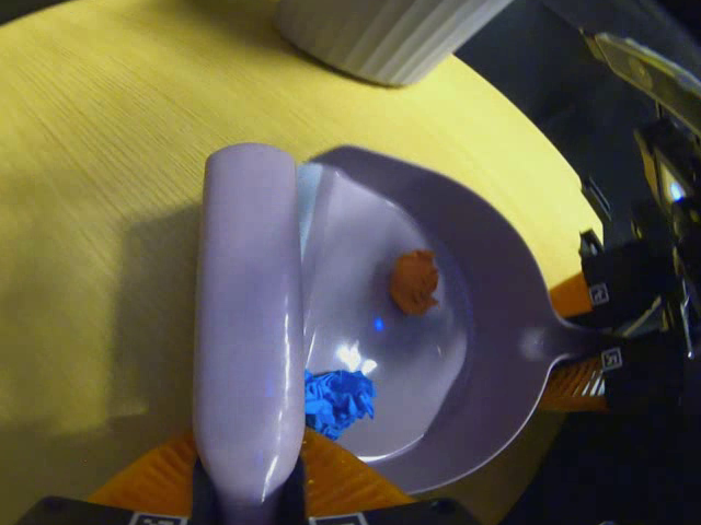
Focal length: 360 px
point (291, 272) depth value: 12cm.
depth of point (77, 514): 4cm.
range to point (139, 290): 15cm.
